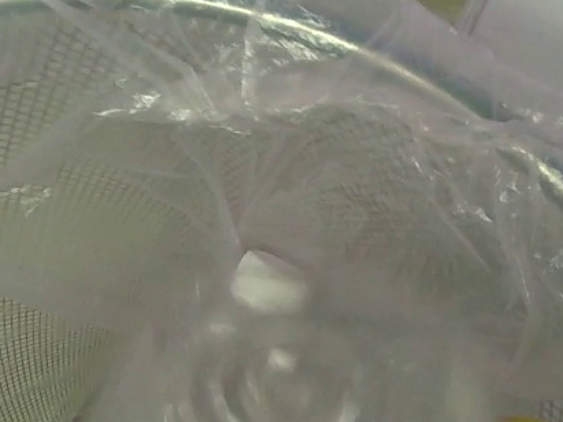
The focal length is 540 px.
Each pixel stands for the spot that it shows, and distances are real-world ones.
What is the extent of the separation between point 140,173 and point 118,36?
0.123 feet

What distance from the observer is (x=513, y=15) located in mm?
345

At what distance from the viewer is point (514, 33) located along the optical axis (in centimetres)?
33.9

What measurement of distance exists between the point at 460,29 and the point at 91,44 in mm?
290

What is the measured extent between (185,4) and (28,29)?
1.43 inches

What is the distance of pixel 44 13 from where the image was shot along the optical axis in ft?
0.377

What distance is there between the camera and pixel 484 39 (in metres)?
0.340

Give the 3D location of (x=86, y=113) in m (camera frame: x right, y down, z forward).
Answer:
(-0.048, -0.024, 0.132)

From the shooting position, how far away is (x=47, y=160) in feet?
0.461

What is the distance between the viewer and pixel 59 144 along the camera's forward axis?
138mm

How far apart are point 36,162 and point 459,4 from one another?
423 millimetres

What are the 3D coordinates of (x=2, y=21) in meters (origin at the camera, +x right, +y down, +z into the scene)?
(-0.059, -0.040, 0.115)

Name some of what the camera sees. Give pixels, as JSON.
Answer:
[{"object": "bottle", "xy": [280, 391]}]

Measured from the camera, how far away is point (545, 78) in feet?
1.062

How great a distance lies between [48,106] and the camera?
0.131 meters
